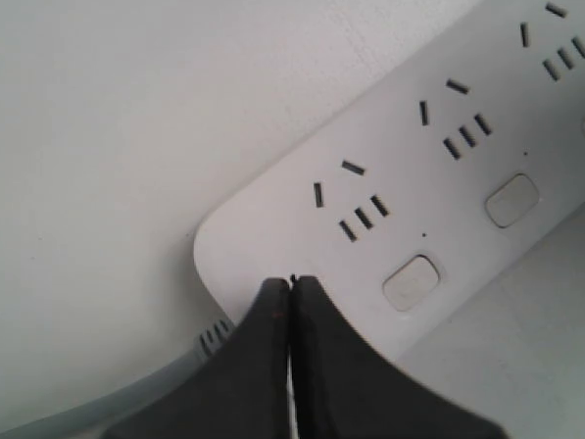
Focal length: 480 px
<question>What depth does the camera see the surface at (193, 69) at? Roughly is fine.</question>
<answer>17 centimeters</answer>
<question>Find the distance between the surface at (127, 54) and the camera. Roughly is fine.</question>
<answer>16 centimeters</answer>
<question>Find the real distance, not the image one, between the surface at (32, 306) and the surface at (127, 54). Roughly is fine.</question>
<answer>9 centimeters</answer>
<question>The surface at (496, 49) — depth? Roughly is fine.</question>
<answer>16 centimeters</answer>
